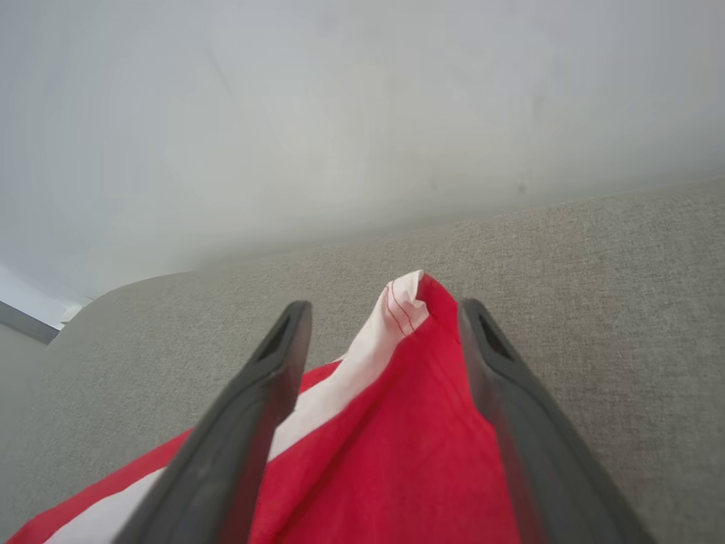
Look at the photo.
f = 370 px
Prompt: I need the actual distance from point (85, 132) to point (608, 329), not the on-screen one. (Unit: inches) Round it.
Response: I get 20 inches.

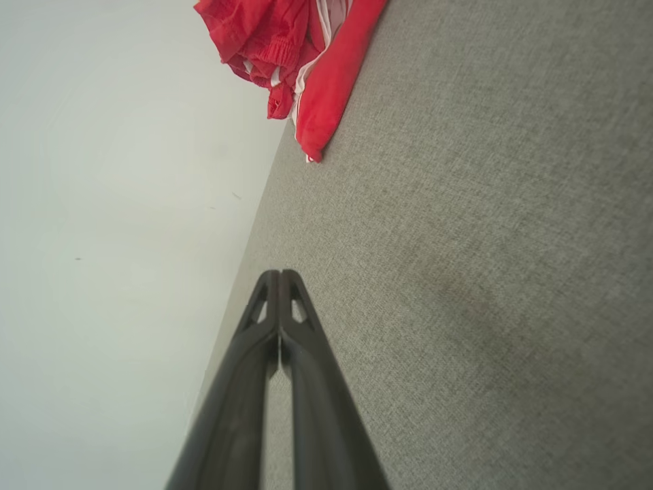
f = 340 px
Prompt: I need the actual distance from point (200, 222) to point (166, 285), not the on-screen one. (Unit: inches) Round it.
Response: I get 6 inches.

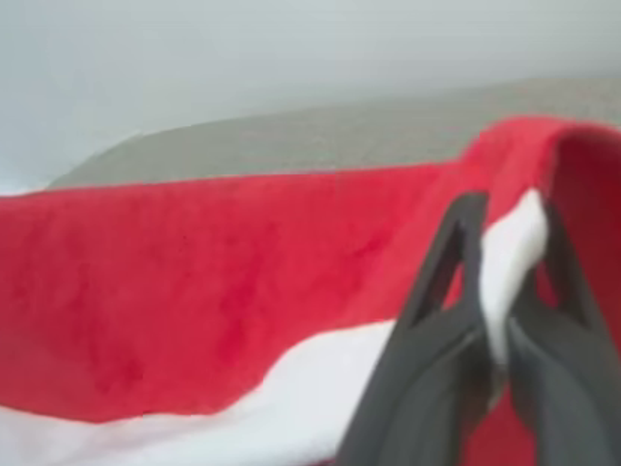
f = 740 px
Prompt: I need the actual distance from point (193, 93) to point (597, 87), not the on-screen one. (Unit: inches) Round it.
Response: I get 20 inches.

